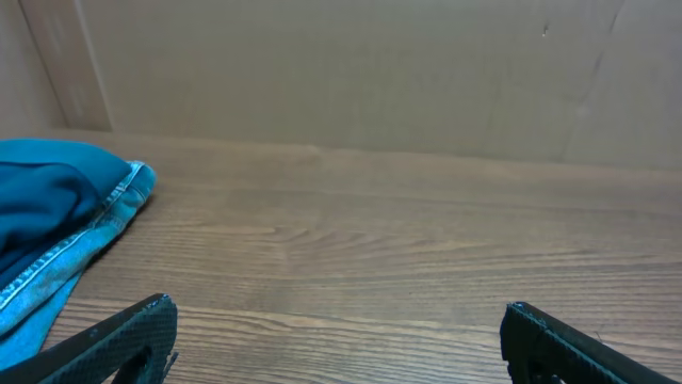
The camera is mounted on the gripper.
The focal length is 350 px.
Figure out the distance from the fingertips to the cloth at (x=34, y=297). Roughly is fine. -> Straight-line range from the fingertips to the cloth at (x=34, y=297): 30 cm.
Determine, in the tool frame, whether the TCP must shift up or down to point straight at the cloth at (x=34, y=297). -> To aim directly at the cloth at (x=34, y=297), the end effector must shift, in its own frame, down.
